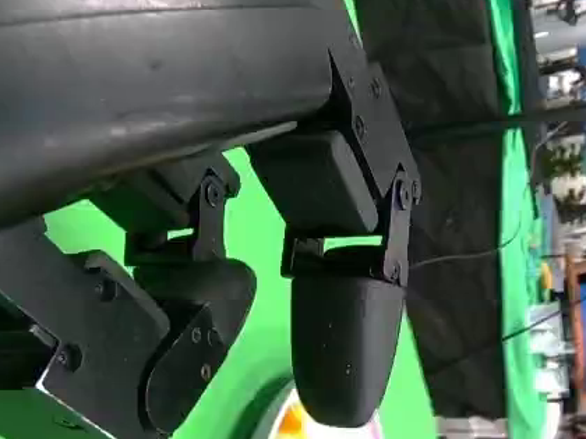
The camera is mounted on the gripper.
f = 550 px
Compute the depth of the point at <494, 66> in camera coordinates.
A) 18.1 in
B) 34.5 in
B) 34.5 in

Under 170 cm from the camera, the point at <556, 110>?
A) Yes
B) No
A) Yes

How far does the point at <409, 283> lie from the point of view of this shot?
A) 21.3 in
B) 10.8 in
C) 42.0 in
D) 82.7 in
C) 42.0 in

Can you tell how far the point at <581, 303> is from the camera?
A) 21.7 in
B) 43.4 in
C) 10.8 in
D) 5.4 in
B) 43.4 in

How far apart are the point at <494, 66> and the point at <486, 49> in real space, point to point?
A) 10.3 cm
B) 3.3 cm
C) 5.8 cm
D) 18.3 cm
B) 3.3 cm

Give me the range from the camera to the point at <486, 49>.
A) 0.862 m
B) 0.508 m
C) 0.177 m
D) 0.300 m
A) 0.862 m

